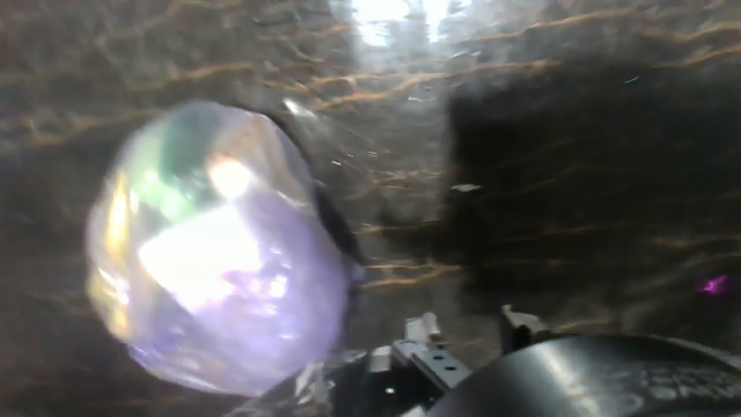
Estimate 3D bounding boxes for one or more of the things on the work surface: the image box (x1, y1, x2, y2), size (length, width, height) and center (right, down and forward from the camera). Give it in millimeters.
1. clear plastic bag: [87, 102, 359, 397]; [172, 147, 122]; [-101, 27, 360] mm

